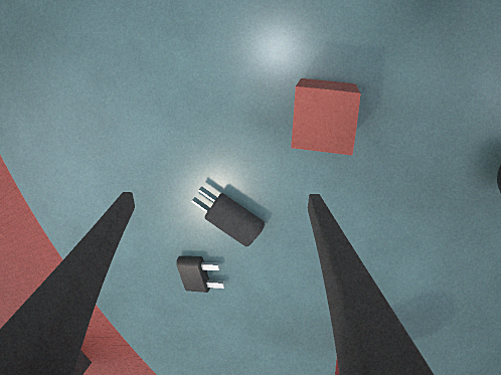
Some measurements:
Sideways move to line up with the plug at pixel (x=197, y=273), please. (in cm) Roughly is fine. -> Should be 3 centimeters left.
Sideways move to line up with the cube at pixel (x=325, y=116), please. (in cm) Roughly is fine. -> Should be 6 centimeters right.
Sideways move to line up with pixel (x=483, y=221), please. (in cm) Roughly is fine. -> Should be 21 centimeters right.
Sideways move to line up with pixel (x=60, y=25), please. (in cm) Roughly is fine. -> Should be 16 centimeters left.
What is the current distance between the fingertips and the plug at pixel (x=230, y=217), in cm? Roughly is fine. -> approx 14 centimeters
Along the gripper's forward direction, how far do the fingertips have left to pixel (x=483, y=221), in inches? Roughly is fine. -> 3 inches forward.
